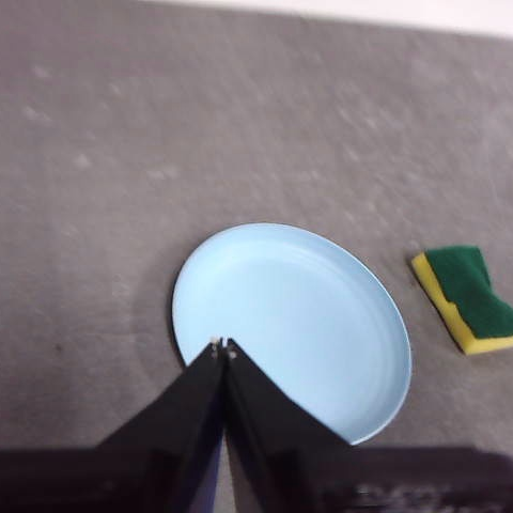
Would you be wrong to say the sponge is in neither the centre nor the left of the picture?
no
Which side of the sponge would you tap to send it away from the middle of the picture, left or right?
left
